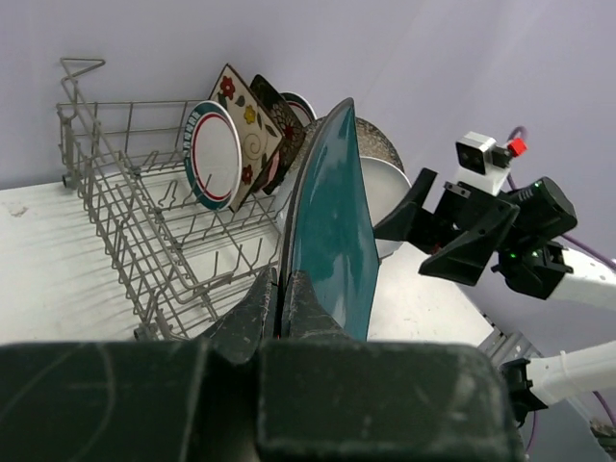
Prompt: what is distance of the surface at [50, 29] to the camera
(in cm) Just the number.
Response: 51.6

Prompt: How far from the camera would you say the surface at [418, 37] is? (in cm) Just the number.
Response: 95.4

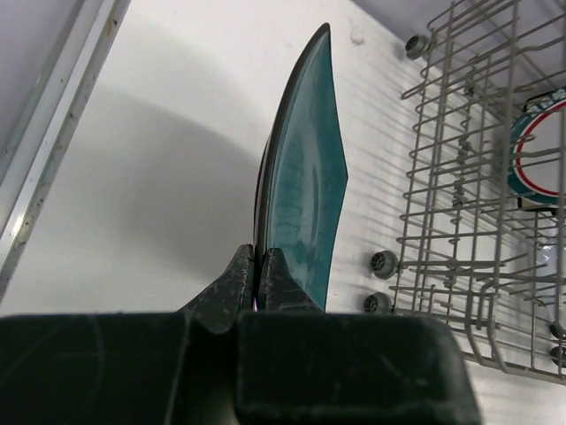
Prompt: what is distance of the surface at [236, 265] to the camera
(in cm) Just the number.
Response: 11.7

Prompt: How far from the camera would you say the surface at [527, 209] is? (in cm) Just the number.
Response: 54.0

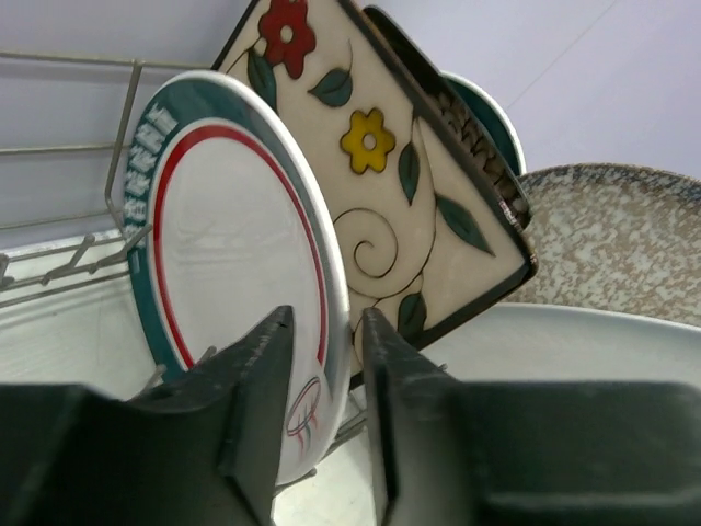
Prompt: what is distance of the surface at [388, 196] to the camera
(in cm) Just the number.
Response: 22.4

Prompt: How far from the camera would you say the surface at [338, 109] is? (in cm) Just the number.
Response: 23.1

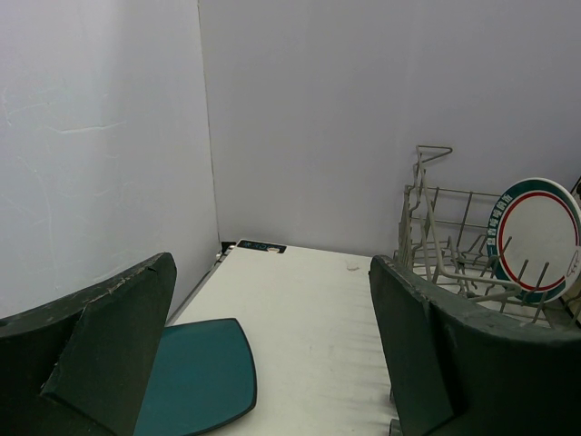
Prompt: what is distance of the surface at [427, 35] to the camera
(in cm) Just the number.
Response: 58.0

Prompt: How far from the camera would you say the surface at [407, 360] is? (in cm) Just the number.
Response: 10.4

